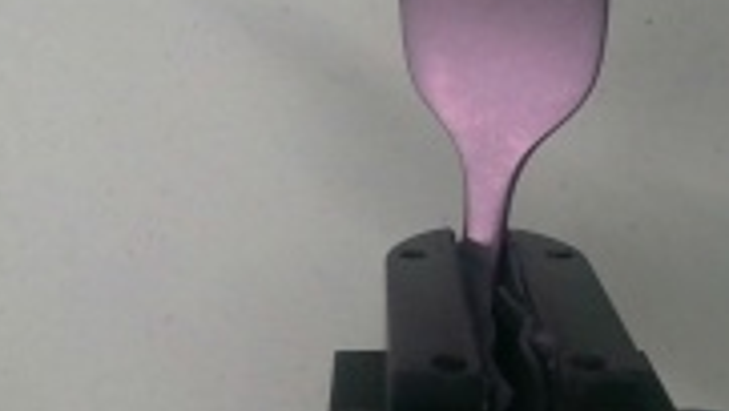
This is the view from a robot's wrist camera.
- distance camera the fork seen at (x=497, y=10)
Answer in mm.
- 96mm
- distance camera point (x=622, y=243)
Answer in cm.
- 14.0cm
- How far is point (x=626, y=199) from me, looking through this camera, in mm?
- 140mm
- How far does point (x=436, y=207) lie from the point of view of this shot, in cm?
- 15.0cm
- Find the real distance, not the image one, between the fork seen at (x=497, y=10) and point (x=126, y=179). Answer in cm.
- 9.6cm
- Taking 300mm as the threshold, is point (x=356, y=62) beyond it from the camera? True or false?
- false
